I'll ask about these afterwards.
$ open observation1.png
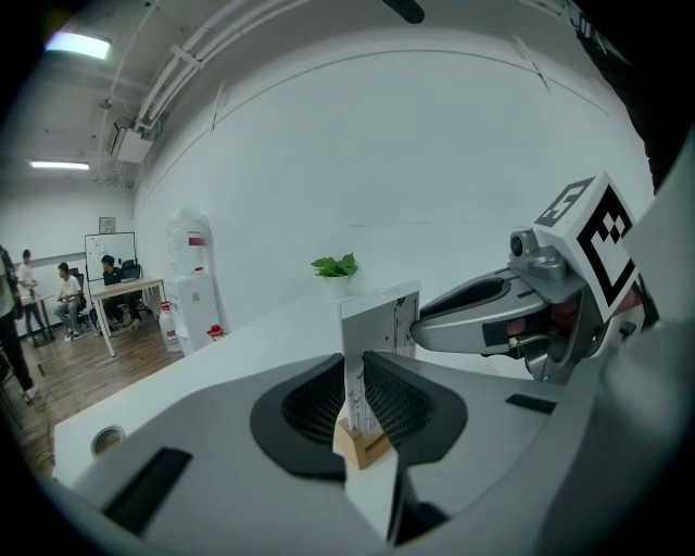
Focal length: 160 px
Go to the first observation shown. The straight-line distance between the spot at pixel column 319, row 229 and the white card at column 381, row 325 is 66 centimetres.
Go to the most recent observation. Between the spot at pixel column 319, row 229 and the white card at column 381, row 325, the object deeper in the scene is the spot at pixel column 319, row 229.
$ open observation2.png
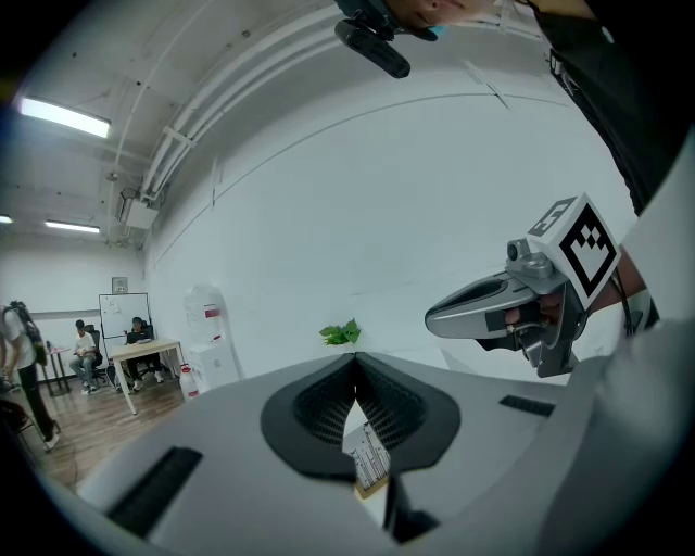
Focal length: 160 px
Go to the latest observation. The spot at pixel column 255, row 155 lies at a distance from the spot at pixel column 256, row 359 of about 151 centimetres.
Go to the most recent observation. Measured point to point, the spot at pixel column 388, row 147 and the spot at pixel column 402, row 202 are 34 centimetres apart.
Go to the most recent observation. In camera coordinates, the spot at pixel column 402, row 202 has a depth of 70 centimetres.
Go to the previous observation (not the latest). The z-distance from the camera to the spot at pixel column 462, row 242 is 58 centimetres.
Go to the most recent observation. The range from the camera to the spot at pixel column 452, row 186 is 63 centimetres.
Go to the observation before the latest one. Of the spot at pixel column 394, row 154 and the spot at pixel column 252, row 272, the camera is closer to the spot at pixel column 394, row 154.
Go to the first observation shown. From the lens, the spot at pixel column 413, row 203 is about 60 centimetres away.
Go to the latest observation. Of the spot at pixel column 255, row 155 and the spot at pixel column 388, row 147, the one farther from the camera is the spot at pixel column 255, row 155.
